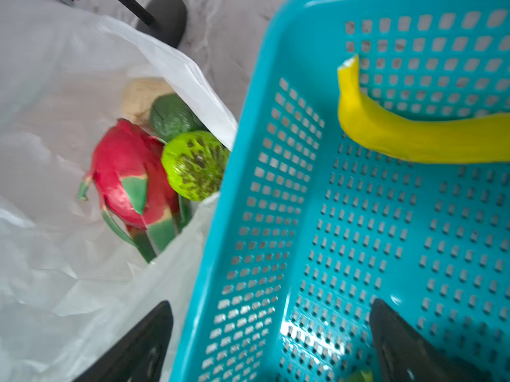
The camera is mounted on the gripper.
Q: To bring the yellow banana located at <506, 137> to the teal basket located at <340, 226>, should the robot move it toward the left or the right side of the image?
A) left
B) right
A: A
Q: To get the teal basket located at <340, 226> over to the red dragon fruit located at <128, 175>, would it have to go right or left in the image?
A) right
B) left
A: B
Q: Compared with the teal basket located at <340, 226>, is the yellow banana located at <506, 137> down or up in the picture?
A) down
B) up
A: B
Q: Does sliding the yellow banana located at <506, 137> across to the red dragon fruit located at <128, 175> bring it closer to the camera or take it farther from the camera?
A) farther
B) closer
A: A
